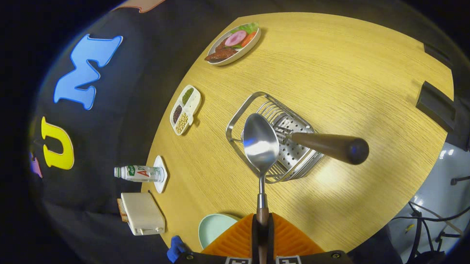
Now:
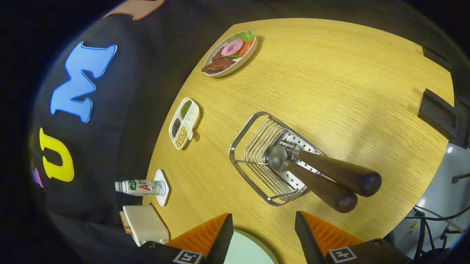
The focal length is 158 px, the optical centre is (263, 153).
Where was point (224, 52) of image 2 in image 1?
[227, 43]
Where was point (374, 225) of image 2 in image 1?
[370, 215]
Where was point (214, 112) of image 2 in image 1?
[215, 99]
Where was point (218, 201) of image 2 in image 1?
[214, 186]
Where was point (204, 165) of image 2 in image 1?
[203, 150]
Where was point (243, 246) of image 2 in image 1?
hidden
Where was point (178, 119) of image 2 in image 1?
[179, 106]
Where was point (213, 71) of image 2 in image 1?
[216, 60]
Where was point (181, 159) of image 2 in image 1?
[181, 145]
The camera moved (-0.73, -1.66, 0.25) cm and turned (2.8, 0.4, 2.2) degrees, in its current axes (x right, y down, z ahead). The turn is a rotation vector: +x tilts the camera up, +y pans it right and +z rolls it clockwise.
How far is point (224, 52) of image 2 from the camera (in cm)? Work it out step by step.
Match in image 1: (227, 43)
Lens distortion: too large to triangulate
Depth by eye ~ 36.2 cm
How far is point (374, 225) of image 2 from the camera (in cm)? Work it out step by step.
Match in image 1: (370, 215)
Lens distortion: too large to triangulate
Depth by eye ~ 15.3 cm
